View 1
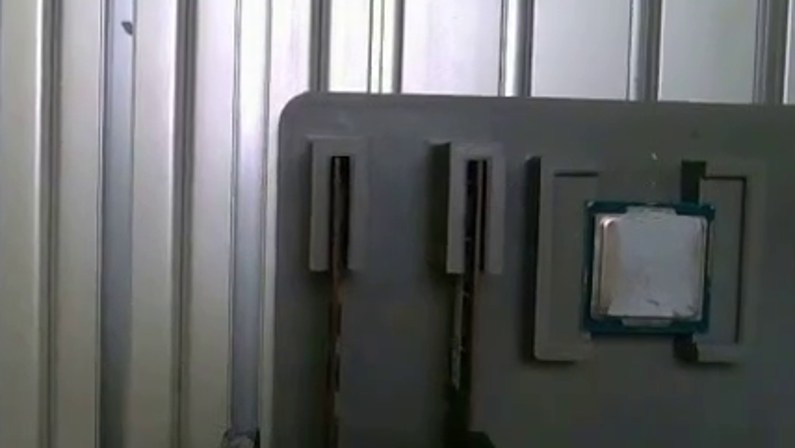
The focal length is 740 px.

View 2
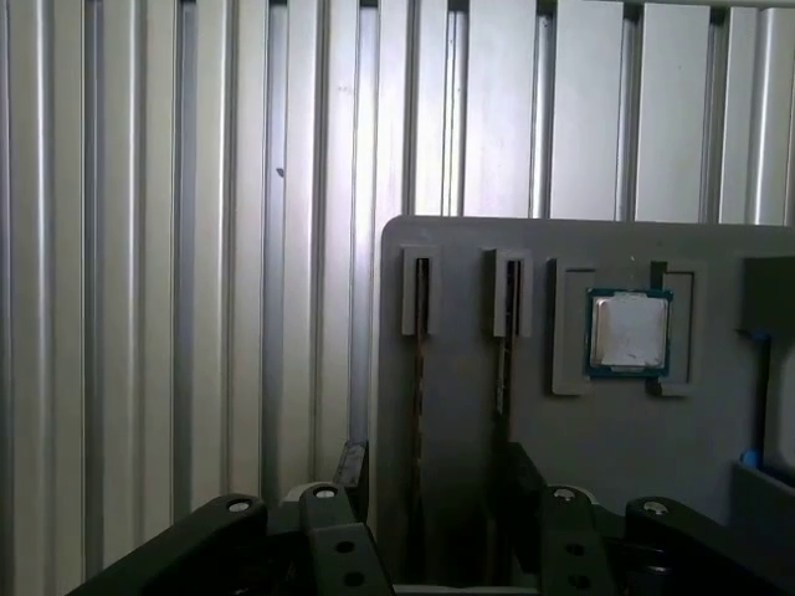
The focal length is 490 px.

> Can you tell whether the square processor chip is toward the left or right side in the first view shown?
right
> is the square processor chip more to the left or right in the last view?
right
